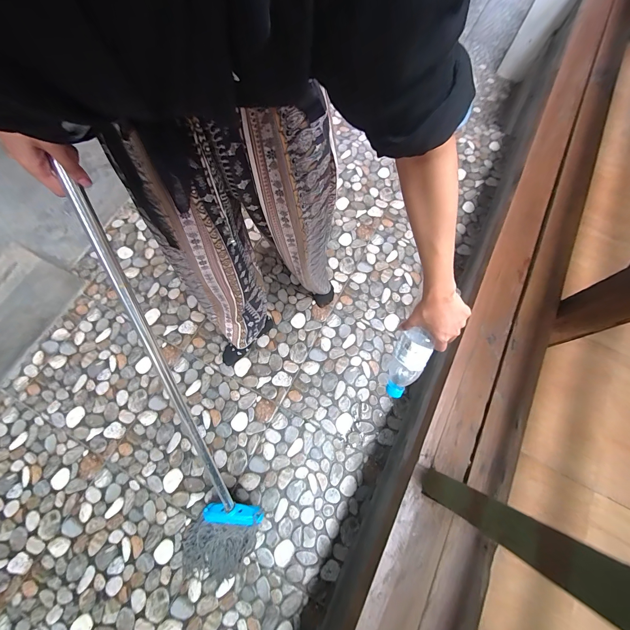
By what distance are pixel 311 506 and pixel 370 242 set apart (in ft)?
3.16

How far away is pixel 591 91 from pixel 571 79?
0.289 ft

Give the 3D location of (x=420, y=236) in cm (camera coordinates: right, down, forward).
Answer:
(13.8, -10.2, 38.0)

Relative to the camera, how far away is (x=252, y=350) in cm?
104.0

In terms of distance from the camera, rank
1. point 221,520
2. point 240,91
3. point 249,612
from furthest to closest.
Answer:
point 249,612 > point 221,520 > point 240,91

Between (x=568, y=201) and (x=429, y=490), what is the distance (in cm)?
100.0

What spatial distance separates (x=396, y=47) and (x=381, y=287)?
977 mm

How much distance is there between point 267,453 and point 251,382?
9.21 inches

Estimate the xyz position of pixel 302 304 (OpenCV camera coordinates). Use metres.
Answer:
(-0.047, -0.040, 1.102)

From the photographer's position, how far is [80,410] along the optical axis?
970mm

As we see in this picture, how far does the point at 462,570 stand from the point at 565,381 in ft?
2.42

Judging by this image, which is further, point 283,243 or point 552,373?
point 552,373

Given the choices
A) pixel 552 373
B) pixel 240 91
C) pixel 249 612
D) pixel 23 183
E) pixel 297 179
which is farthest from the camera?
pixel 552 373

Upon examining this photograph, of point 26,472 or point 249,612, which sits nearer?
point 249,612

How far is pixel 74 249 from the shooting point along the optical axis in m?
1.12

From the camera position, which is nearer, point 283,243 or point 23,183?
point 283,243

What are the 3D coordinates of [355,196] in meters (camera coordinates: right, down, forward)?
(0.177, -0.520, 1.274)

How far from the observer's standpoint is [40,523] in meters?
0.86

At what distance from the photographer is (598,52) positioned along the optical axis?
118.3 centimetres

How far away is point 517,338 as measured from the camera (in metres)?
0.77

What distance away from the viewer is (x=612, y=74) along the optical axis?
1.17 meters

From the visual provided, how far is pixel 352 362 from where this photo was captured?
102.9 centimetres

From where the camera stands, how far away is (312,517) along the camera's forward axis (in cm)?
86.6
